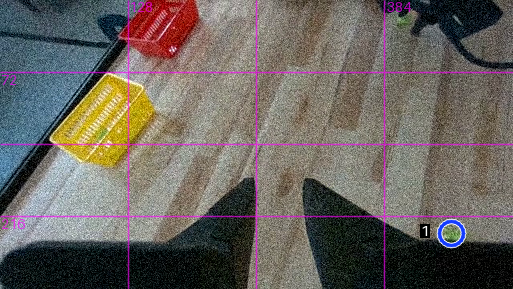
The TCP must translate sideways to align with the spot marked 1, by 19.2 cm to the right.
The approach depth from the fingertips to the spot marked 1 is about 12.6 cm.
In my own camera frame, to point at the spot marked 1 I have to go down.
